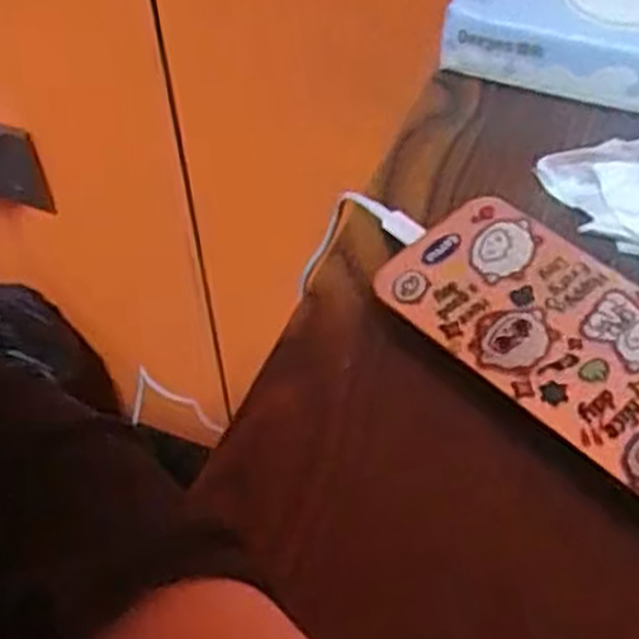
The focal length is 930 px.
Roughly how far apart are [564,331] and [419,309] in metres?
0.052

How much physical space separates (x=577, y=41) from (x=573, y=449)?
0.180 m

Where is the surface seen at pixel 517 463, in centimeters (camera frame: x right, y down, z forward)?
(6.4, 4.6, 30.1)

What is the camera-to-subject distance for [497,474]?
30.0 centimetres

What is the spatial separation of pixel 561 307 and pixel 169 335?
2.644 ft

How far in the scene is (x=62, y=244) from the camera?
912mm

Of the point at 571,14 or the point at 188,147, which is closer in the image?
the point at 571,14

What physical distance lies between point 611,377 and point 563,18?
0.162m

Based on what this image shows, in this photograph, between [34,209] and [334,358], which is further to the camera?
[34,209]

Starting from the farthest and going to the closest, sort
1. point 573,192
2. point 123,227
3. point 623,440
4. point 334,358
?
1. point 123,227
2. point 573,192
3. point 334,358
4. point 623,440

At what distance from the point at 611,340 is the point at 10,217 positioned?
0.705 meters

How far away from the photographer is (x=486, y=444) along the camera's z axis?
12.10 inches

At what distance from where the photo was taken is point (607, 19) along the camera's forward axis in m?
0.380

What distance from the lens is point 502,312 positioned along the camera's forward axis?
0.330 meters

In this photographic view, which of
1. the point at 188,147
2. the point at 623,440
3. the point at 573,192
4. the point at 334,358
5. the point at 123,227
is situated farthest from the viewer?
the point at 123,227

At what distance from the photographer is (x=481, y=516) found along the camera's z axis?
0.963ft

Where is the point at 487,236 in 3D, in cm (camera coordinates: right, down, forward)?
(6.4, -3.2, 35.2)

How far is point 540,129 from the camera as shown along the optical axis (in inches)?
15.69

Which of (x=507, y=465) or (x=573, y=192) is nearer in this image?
(x=507, y=465)

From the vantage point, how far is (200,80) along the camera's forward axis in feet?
2.251

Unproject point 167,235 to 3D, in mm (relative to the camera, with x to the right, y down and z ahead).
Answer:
(-159, -89, 977)

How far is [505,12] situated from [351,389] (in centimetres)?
18.4

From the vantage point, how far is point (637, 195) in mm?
343
